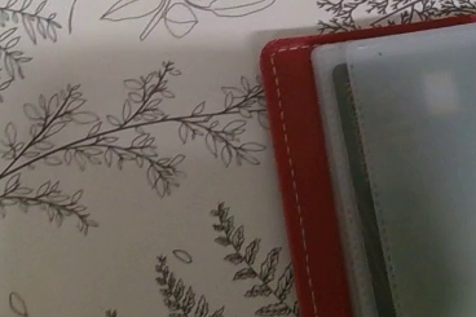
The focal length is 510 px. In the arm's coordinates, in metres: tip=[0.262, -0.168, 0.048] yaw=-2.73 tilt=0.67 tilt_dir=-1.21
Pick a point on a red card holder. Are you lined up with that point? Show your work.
Red card holder: at (302, 166)
Spot straight below the gripper: (234, 251)
Offset right in the image ≈ 0.018 m
Offset up in the image ≈ 0.021 m
Image right, in the arm's axes = (cos(yaw), sin(yaw)) = (cos(-2.73), sin(-2.73)) = (-0.916, -0.400)
Image up, in the arm's axes = (-sin(yaw), cos(yaw)) = (0.400, -0.916)
Move = offset right × image right + offset up × image up = 0.018 × (-0.916, -0.400) + 0.021 × (0.400, -0.916) = (-0.008, -0.026) m
Goal = tip + move = (0.262, -0.168) + (-0.008, -0.026) = (0.254, -0.194) m
Distance to move = √((-0.008)² + (-0.026)²) = 0.027 m
Lined up (within 0.02 m)? 0.027 ≥ 0.02, so no
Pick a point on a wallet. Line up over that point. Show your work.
Wallet: at (435, 142)
Spot straight below the gripper: (234, 251)
Offset right in the image ≈ 0.049 m
Offset up in the image ≈ 0.025 m
Image right, in the arm's axes = (cos(yaw), sin(yaw)) = (cos(-2.73), sin(-2.73)) = (-0.916, -0.400)
Image up, in the arm's axes = (-sin(yaw), cos(yaw)) = (0.400, -0.916)
Move = offset right × image right + offset up × image up = 0.049 × (-0.916, -0.400) + 0.025 × (0.400, -0.916) = (-0.035, -0.043) m
Goal = tip + move = (0.262, -0.168) + (-0.035, -0.043) = (0.227, -0.211) m
Distance to move = √((-0.035)² + (-0.043)²) = 0.055 m
Lined up before moving (within 0.02 m)? 0.055 ≥ 0.02, so no
